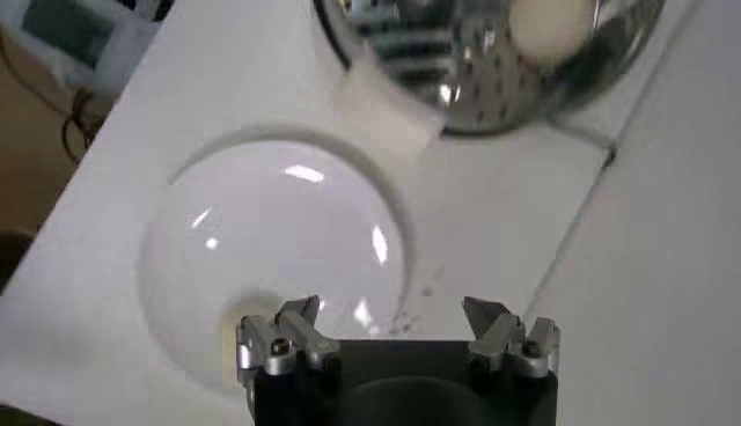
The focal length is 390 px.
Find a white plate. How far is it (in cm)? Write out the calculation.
Location: (273, 229)
Edges: (145, 310), (387, 207)
Size in pixels = sqrt((387 - 145)**2 + (310 - 207)**2) = 263 px
Real size ~ 30.8 cm
Distance = focal length * real size / size in pixels = 390 * 30.8 / 263 = 45.7 cm
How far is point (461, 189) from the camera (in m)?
0.52
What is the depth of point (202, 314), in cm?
46.1
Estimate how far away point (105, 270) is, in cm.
44.4
